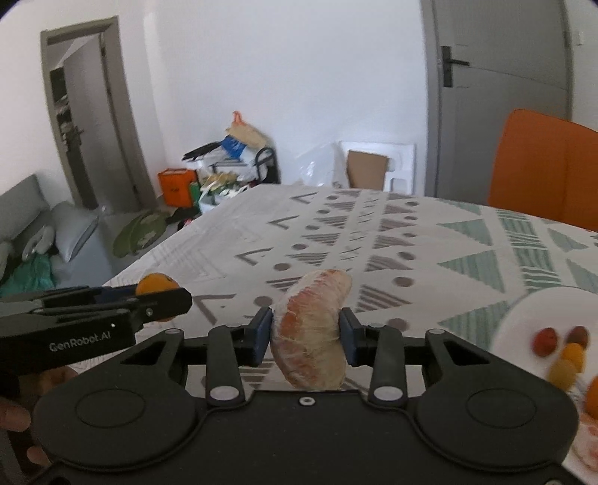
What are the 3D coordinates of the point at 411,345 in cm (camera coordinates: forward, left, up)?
(8.6, -3.5, -3.3)

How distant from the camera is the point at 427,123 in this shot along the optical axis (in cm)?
131.1

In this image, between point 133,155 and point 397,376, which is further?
point 133,155

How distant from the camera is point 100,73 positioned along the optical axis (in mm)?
1669

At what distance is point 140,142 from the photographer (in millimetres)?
2084

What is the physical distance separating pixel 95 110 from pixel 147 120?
67.7cm

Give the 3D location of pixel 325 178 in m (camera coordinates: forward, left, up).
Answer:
(1.526, -0.099, 0.381)

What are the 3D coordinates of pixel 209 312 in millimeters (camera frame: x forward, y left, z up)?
(252, 95, -63)

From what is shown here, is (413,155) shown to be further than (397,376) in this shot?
Yes

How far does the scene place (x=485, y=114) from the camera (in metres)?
1.13

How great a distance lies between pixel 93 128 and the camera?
2.01 metres

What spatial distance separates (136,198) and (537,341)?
3040mm

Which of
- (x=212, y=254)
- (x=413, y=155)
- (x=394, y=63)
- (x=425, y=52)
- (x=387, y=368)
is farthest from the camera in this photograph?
(x=413, y=155)

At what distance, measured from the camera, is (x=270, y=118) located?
169.9 cm

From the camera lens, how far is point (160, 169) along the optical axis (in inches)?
91.83

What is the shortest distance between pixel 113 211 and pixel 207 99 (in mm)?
1724

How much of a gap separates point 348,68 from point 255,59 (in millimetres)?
632

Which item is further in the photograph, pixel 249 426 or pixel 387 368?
pixel 387 368

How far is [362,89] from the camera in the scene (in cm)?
137.1

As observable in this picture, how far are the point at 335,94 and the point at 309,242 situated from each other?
143.3 cm

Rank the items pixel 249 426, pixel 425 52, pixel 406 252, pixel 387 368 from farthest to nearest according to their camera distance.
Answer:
pixel 425 52 > pixel 406 252 > pixel 387 368 > pixel 249 426

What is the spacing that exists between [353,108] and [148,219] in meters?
1.92

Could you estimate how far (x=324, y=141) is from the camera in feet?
5.39
